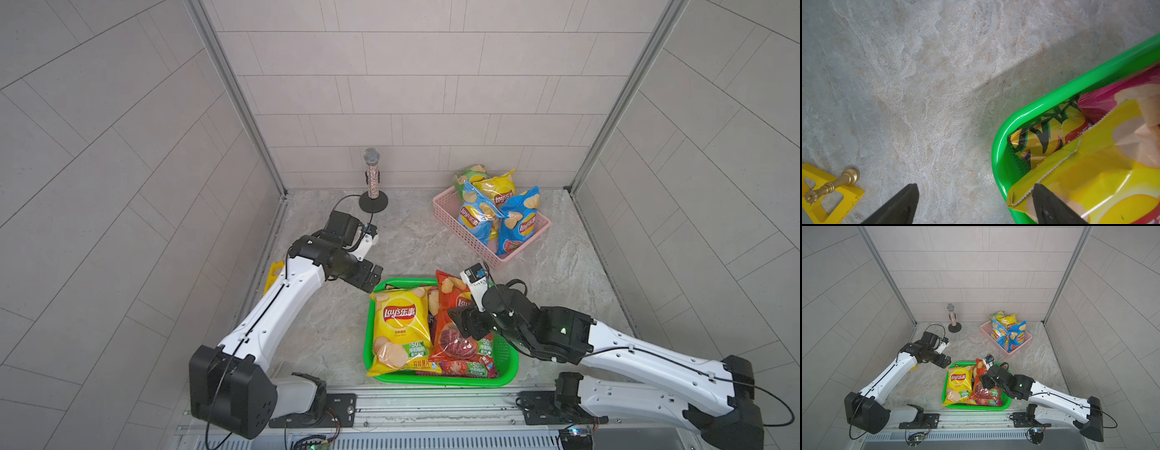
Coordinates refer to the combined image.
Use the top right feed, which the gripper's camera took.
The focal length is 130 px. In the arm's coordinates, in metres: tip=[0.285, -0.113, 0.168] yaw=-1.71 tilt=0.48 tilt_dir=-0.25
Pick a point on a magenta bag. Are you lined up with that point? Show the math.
Magenta bag: at (1112, 94)
Where the gripper would land: (972, 143)
Offset right in the image ≈ 0.152 m
Offset up in the image ≈ 0.072 m
Image right, in the arm's axes = (cos(yaw), sin(yaw)) = (cos(-1.71), sin(-1.71)) = (-0.139, -0.990)
Image up, in the arm's axes = (-sin(yaw), cos(yaw)) = (0.990, -0.139)
Move = offset right × image right + offset up × image up = 0.152 × (-0.139, -0.990) + 0.072 × (0.990, -0.139) = (0.050, -0.160) m
New position = tip + move = (0.285, -0.113) + (0.050, -0.160) = (0.335, -0.273) m
Length of the move = √(0.050² + (-0.160)²) = 0.168 m
Lined up (within 0.02 m)? 0.168 ≥ 0.02, so no
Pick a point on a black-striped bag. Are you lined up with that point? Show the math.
Black-striped bag: at (1043, 135)
Where the gripper would land: (972, 143)
Offset right in the image ≈ 0.092 m
Offset up in the image ≈ 0.026 m
Image right, in the arm's axes = (cos(yaw), sin(yaw)) = (cos(-1.71), sin(-1.71)) = (-0.139, -0.990)
Image up, in the arm's axes = (-sin(yaw), cos(yaw)) = (0.990, -0.139)
Move = offset right × image right + offset up × image up = 0.092 × (-0.139, -0.990) + 0.026 × (0.990, -0.139) = (0.013, -0.095) m
New position = tip + move = (0.285, -0.113) + (0.013, -0.095) = (0.298, -0.208) m
Length of the move = √(0.013² + (-0.095)²) = 0.096 m
Lined up (within 0.02 m)? 0.096 ≥ 0.02, so no
